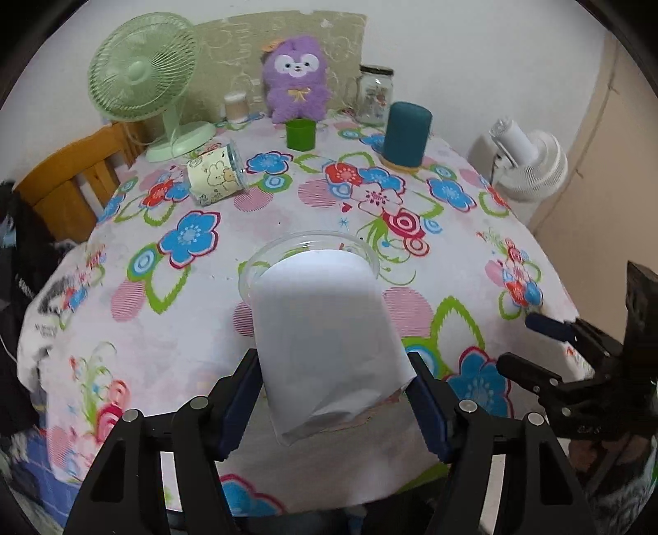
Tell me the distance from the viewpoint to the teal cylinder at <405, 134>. Depth: 30.5 cm.
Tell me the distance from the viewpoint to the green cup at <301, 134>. Depth: 35.2 cm.
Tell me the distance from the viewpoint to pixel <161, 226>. Depth: 27.2 cm.
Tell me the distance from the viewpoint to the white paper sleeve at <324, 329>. Depth: 9.8 cm.
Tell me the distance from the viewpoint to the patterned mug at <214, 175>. Depth: 25.6 cm.
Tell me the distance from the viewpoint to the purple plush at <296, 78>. Depth: 38.0 cm.
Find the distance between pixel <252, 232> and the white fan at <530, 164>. My estimate is 79.9 cm.
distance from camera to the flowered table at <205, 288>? Close to 22.6 cm.
